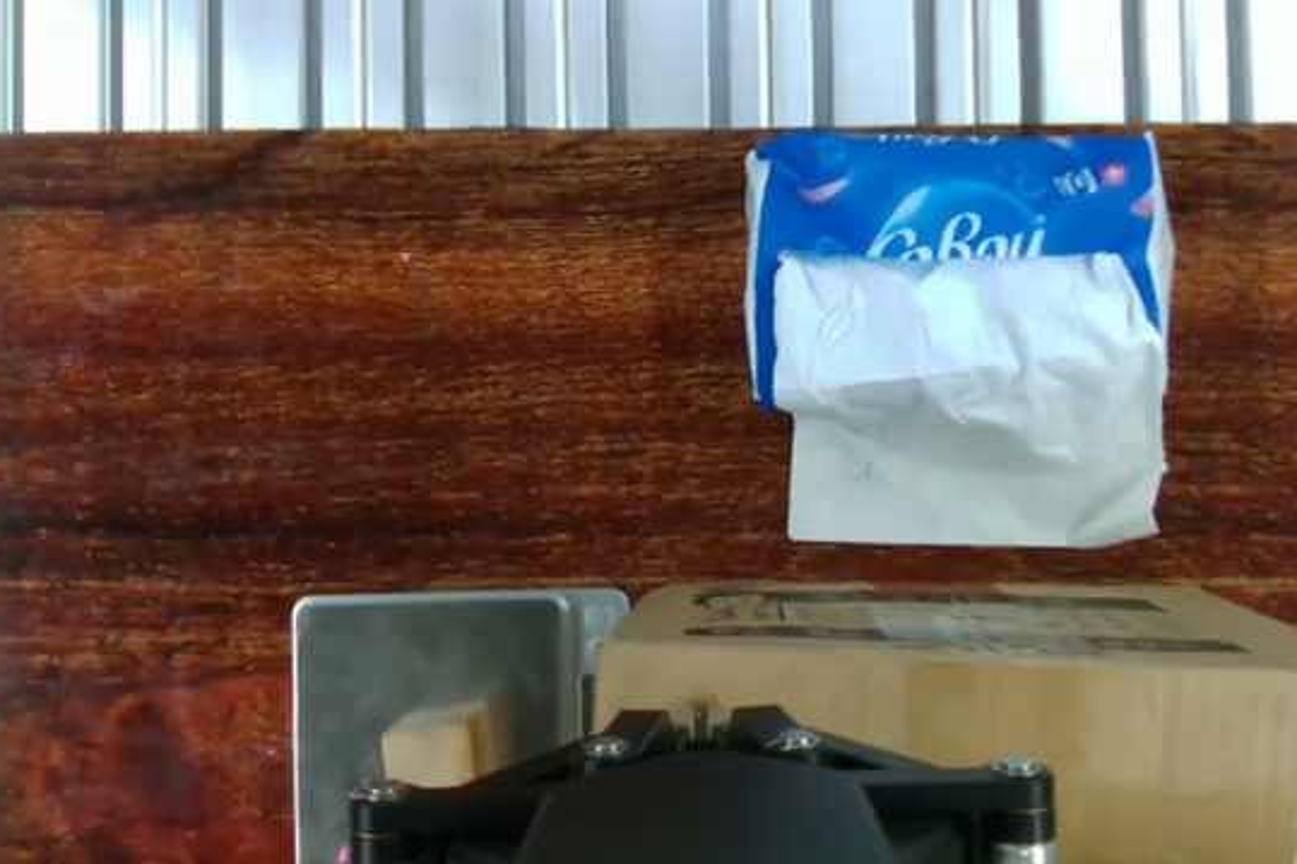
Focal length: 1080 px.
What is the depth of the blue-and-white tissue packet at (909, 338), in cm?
36.3
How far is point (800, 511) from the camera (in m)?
0.424
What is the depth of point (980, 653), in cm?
28.9
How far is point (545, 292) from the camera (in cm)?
42.8
